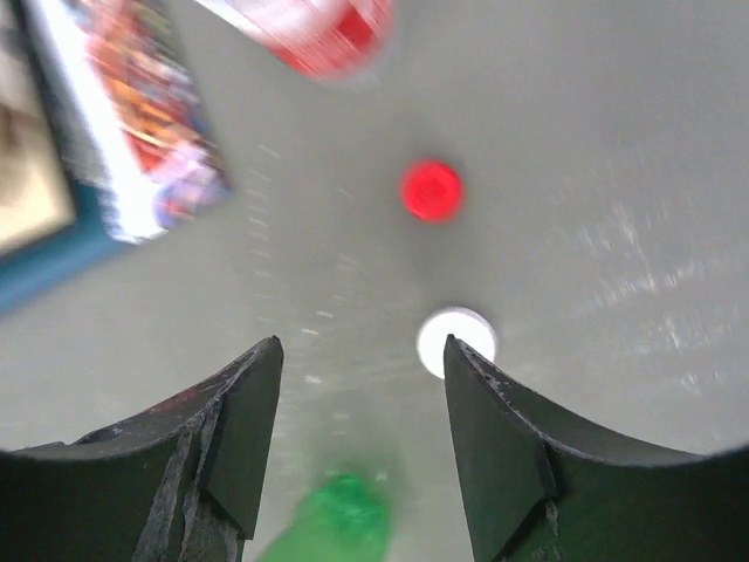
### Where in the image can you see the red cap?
(431, 190)

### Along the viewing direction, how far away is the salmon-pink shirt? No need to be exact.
no salmon-pink shirt visible

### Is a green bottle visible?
yes

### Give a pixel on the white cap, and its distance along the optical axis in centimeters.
(446, 324), 26 cm

